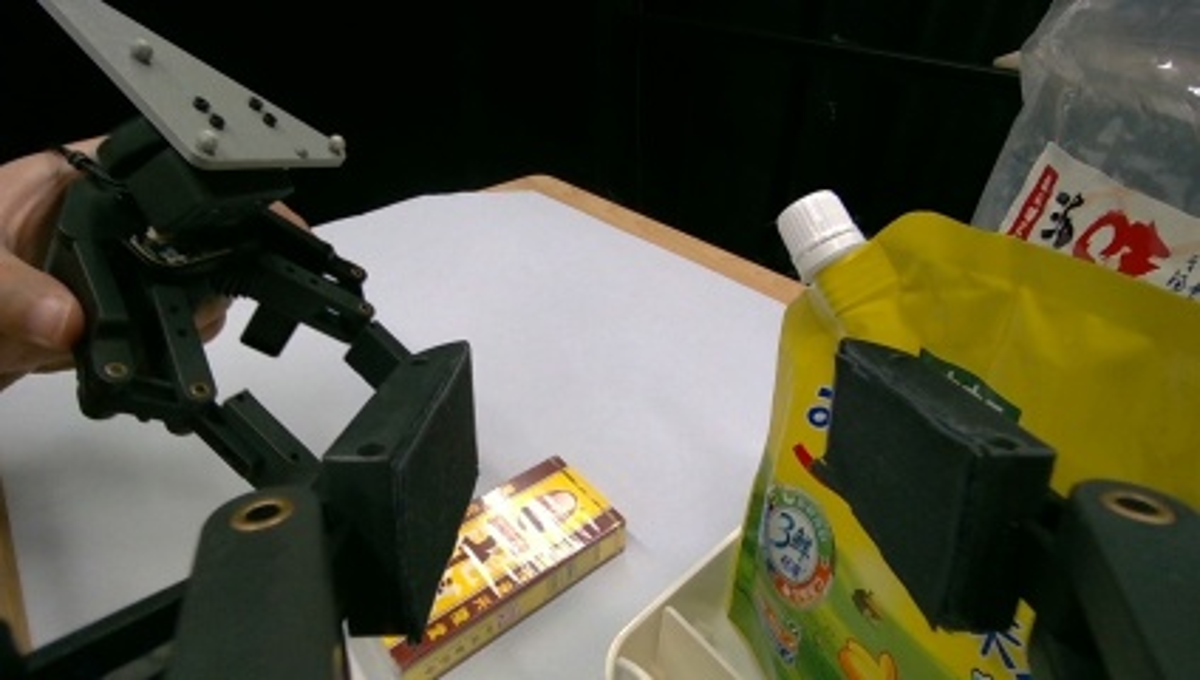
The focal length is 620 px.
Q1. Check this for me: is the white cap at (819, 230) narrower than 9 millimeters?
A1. no

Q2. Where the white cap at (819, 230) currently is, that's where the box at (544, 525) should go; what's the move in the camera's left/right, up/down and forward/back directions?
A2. right by 91 millimeters, up by 123 millimeters, back by 121 millimeters

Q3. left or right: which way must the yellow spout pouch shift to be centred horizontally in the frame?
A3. left

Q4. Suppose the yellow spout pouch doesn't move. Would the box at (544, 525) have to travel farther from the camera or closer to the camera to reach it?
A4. closer

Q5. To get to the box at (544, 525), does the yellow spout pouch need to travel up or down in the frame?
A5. down

